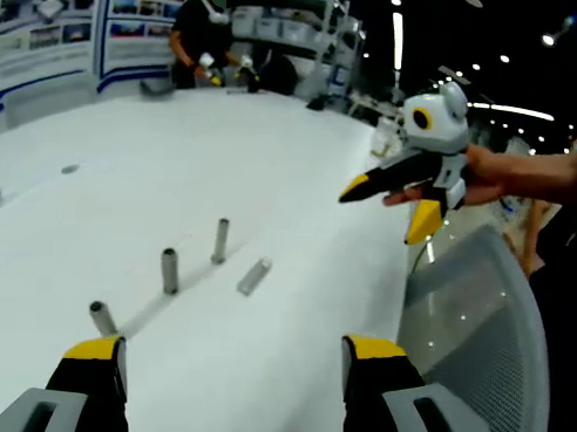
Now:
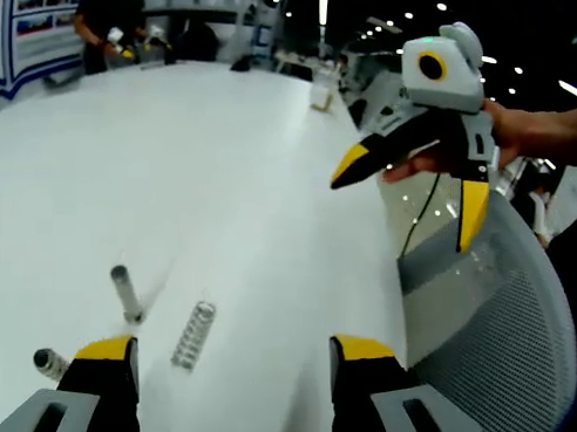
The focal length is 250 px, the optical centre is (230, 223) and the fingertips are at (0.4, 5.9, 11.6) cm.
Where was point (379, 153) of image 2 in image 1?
[377, 182]
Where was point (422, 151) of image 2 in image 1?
[417, 185]
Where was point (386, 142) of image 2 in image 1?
[384, 173]
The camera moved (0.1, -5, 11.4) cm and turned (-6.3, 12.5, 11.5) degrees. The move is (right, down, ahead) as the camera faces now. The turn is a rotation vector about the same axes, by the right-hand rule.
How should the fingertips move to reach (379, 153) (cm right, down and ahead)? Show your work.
In image 1: (377, 182)
Lens distortion: too large to triangulate
Estimated depth ~ 18.1 cm
Right of the camera ~ 12.8 cm
Down from the camera ~ -6.0 cm
From the fingertips = (right, down, depth) - fingertips = (12.8, -6.0, 18.1) - (0.4, 5.9, 11.6) = (12.4, -11.9, 6.5) cm
Would closing now pinch that exact spot? no
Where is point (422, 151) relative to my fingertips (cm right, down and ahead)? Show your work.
In image 1: (417, 185)
Lens distortion: too large to triangulate
Estimated depth ~ 17.6 cm
Right of the camera ~ 18.1 cm
Down from the camera ~ -6.8 cm
From the fingertips = (right, down, depth) - fingertips = (18.1, -6.8, 17.6) - (0.4, 5.9, 11.6) = (17.7, -12.7, 6.0) cm
Would closing now pinch that exact spot? no
